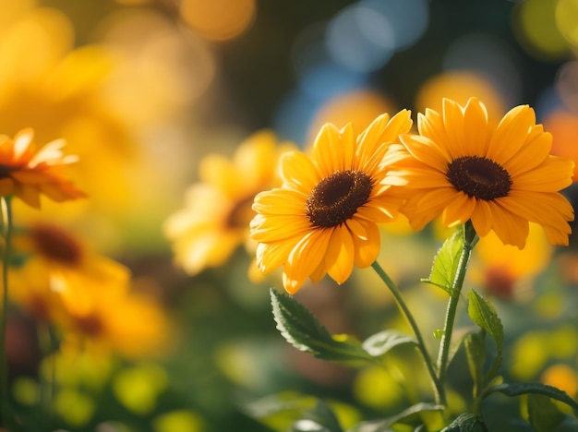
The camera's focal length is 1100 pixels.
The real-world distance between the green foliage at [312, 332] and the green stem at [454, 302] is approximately 71 mm.
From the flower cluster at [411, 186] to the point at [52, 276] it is 321 mm.
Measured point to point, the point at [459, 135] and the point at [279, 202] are 90 mm apart.
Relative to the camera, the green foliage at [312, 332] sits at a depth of 523 mm.
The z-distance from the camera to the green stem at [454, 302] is 496 mm.
